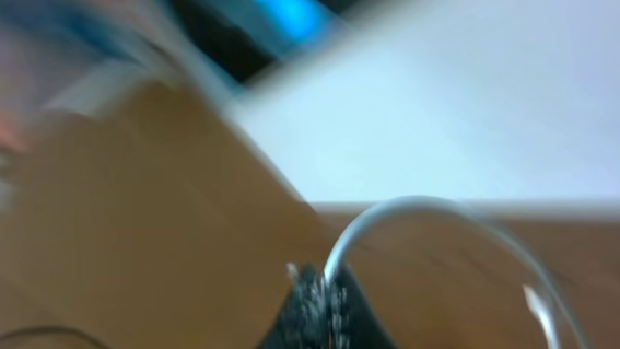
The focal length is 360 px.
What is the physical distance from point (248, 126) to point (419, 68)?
1.807 ft

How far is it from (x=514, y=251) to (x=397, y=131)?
0.828 ft

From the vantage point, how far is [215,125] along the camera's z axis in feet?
3.142

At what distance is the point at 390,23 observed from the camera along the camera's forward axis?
47.0 cm

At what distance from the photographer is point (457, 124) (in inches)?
20.14

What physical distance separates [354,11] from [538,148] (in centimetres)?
30.9

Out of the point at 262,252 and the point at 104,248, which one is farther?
the point at 262,252

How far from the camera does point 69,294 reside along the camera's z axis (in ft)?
2.510

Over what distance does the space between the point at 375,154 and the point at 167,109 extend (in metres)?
0.540

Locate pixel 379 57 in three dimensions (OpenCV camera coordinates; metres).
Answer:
(0.104, -0.173, 0.519)

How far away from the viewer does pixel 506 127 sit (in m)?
0.463

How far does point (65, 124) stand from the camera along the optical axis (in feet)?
2.563

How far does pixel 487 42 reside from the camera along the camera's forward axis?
40.7 centimetres

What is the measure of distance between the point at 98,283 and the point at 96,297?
28 mm

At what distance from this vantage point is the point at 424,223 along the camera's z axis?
676 millimetres

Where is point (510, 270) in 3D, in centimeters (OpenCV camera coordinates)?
(27.7, 13.3, 48.5)

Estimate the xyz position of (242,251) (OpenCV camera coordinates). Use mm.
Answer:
(-183, 208, 971)

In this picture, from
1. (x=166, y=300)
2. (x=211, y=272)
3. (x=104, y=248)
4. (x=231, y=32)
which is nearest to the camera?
(x=231, y=32)

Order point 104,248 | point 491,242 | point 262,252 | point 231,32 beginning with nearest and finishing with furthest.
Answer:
point 491,242 < point 231,32 < point 104,248 < point 262,252

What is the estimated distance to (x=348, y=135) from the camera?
2.276 feet

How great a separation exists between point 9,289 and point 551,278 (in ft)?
3.115

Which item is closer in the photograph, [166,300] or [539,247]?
[539,247]

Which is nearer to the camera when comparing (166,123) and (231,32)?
(231,32)
